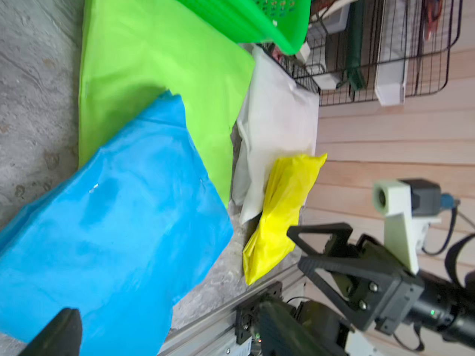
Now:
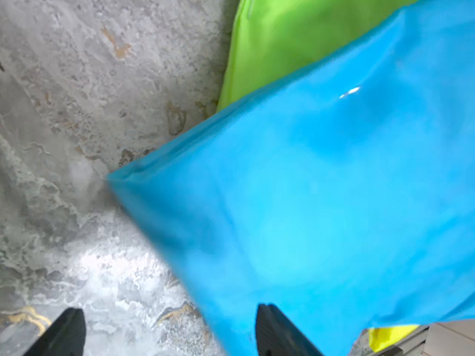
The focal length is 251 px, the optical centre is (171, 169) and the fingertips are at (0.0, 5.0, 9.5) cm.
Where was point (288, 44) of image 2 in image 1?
[117, 111]
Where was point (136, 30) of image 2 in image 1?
[13, 114]
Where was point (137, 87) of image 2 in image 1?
[20, 147]
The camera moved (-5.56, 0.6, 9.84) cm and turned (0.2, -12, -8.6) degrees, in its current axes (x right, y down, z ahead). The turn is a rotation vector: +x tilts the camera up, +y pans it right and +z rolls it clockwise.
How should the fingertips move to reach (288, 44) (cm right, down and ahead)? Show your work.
In image 1: (117, 111)
Lens distortion: small
Corrected for the turn = (117, 111) rotated by (-0.2, 12, 8.6) degrees = (179, 110)
Disparity in x = 179 - 288 = -109 px
Pixels from centre = 179 - 171 = 8 px
Depth = (focal length * move right - pixels from centre * move ahead) / disparity = (251 * (-5.56) - 8 * 9.84) / (-109) = (-1395.56 - 78.72) / (-109) = -1474.28 / (-109) = 13.5 cm
Right of the camera ≈ 6.3 cm
Down from the camera ≈ -6.3 cm
Offset = (right, down, depth) - fingertips = (6.3, -6.3, 13.5) - (0.0, 5.0, 9.5) = (6.3, -11.3, 4.0) cm
Would the fingertips close on that exact spot? no
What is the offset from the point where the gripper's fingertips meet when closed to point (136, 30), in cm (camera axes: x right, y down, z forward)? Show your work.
In image 1: (13, 114)
Lens distortion: small
Corrected for the turn = (13, 114) rotated by (-0.2, 12, 8.6) degrees = (87, 103)
Disparity in y = 103 - 30 = 73 px
Pixels from centre = 103 - 169 = -66 px
Depth = (focal length * move down - pixels from centre * move ahead) / disparity = (251 * 0.6 - (-66) * 9.84) / 73 = (150.6 - (-649.44)) / 73 = 800.04 / 73 = 11.0 cm
Right of the camera ≈ -1.5 cm
Down from the camera ≈ -5.7 cm
Offset = (right, down, depth) - fingertips = (-1.5, -5.7, 11.0) - (0.0, 5.0, 9.5) = (-1.5, -10.7, 1.5) cm
Would the fingertips close on that exact spot? no
